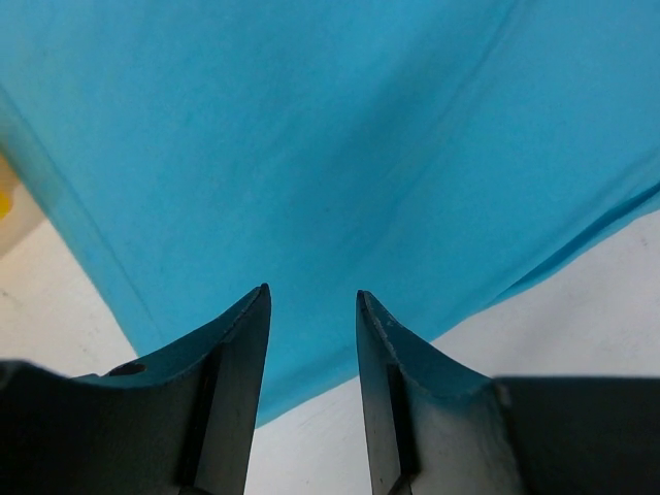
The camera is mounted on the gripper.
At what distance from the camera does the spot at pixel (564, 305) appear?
approximately 282 millimetres

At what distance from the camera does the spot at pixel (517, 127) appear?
approximately 254 millimetres

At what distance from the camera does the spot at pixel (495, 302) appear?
approximately 275 millimetres

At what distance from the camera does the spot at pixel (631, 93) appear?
approximately 257 millimetres

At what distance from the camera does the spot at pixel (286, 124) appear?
approximately 240 millimetres

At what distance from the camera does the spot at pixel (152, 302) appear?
approximately 254 millimetres

